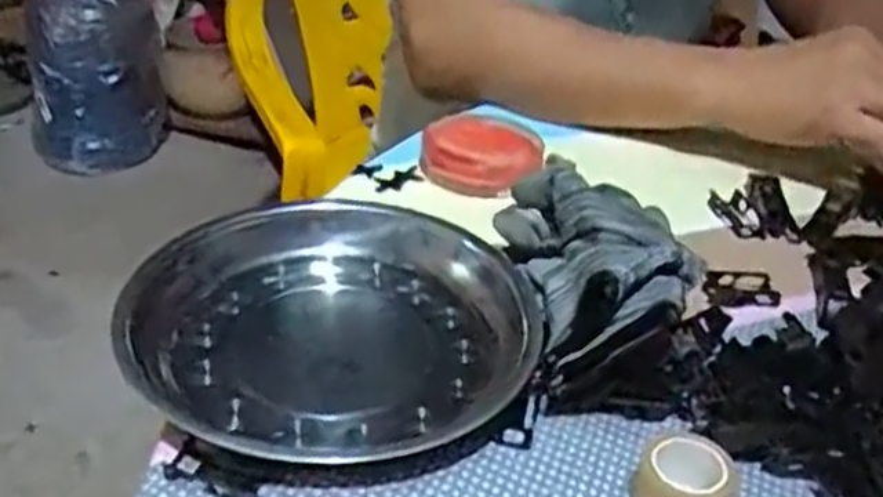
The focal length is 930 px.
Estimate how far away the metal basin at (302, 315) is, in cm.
43.1
